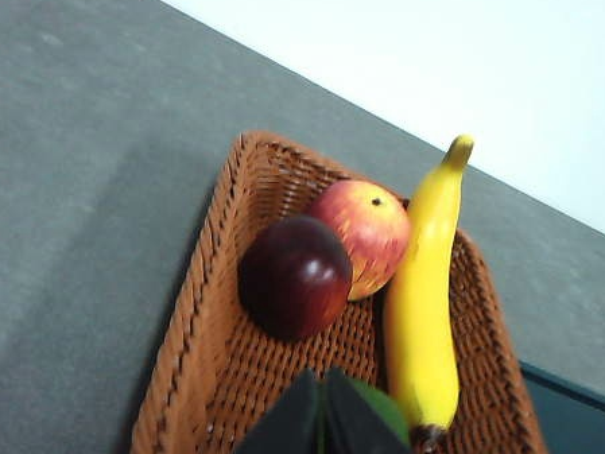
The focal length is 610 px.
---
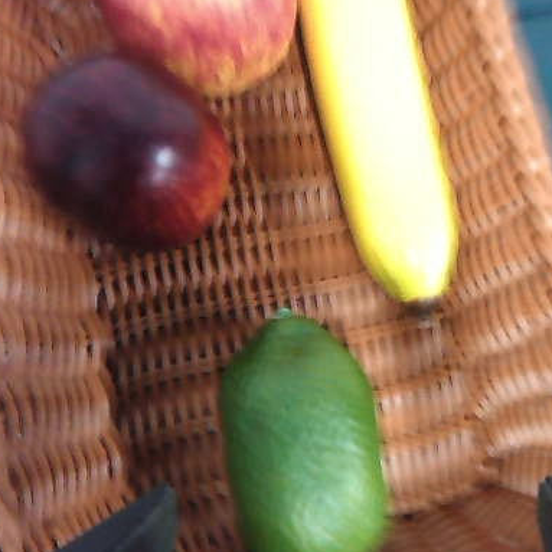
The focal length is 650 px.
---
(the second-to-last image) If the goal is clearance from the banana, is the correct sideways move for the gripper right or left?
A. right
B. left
B
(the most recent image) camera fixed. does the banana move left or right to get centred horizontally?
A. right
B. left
B
